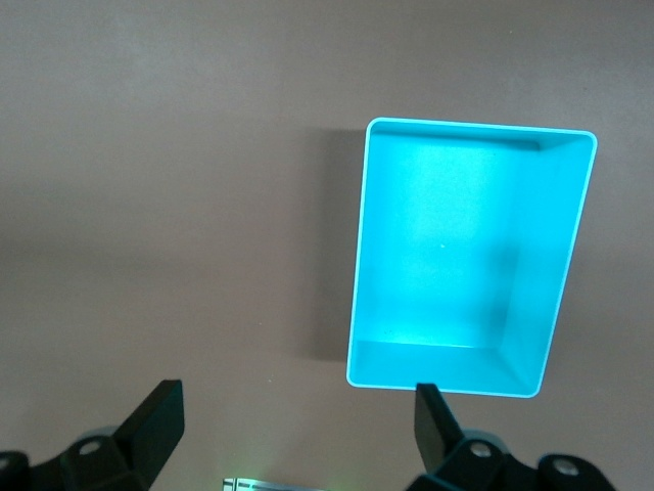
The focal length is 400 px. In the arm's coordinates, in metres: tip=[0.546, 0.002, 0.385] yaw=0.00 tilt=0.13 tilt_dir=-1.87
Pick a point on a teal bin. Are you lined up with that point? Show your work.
Teal bin: at (471, 207)
Spot straight below the gripper: (329, 222)
Error right in the image ≈ 0.190 m
Error up in the image ≈ 0.021 m
Image right, in the arm's axes = (cos(yaw), sin(yaw)) = (cos(0.00), sin(0.00)) = (1.000, 0.000)
Image up, in the arm's axes = (-sin(yaw), cos(yaw)) = (0.000, 1.000)
Move = error right × image right + error up × image up = 0.190 × (1.000, 0.000) + 0.021 × (0.000, 1.000) = (0.190, 0.021) m
Goal = tip + move = (0.546, 0.002) + (0.190, 0.021) = (0.736, 0.023) m
Length of the move = √(0.190² + 0.021²) = 0.191 m
Lined up (within 0.02 m)? 0.191 ≥ 0.02, so no
